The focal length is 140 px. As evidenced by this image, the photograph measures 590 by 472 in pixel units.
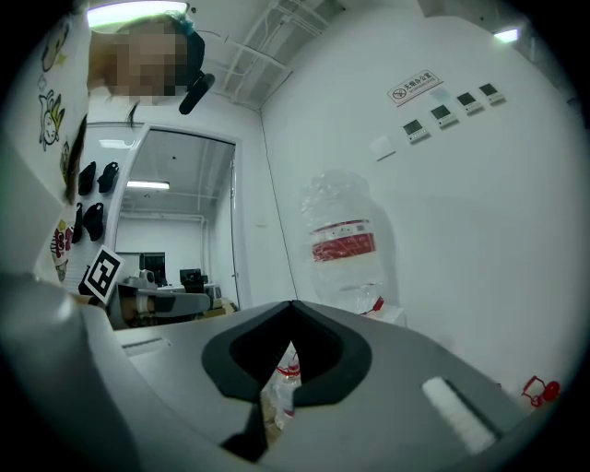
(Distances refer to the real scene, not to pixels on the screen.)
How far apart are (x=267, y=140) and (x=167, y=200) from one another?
146.41 inches

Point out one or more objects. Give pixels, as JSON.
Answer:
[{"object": "ceiling strip light", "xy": [139, 14]}]

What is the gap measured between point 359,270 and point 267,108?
1.95 meters

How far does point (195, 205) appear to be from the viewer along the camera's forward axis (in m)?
3.51

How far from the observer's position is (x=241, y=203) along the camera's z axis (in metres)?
1.10

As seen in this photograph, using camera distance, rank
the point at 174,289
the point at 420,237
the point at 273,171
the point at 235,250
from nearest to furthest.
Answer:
the point at 420,237
the point at 235,250
the point at 273,171
the point at 174,289

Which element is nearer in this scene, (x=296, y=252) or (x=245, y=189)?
(x=296, y=252)

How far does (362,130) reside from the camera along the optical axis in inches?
20.79

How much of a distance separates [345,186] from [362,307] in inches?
14.13

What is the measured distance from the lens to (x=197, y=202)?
344.1cm

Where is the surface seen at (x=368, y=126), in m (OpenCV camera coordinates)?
(0.333, -0.489, 0.504)

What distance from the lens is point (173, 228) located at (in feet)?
10.92

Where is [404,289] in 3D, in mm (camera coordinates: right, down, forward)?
(395, 204, 412)

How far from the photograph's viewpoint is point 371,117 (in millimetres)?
483

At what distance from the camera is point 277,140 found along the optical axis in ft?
3.59

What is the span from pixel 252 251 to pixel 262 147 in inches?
43.89

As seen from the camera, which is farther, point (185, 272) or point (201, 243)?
point (201, 243)

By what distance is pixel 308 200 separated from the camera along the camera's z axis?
0.44m
